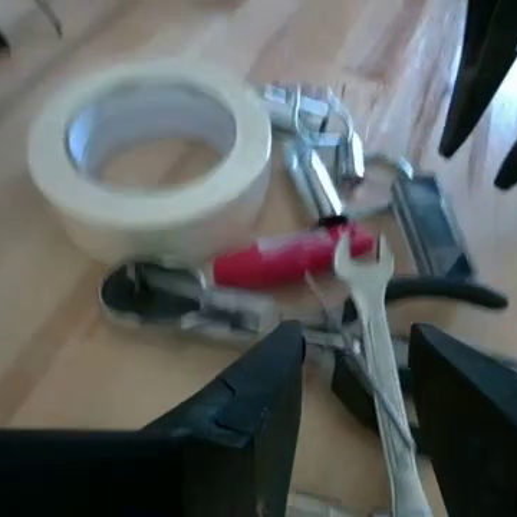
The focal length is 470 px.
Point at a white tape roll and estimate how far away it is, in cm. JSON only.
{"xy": [162, 99], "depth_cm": 26.0}
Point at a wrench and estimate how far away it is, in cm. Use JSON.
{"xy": [368, 277], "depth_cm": 20.0}
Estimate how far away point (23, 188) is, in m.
0.258
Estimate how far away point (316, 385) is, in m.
0.212
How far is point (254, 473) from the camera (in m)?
0.062
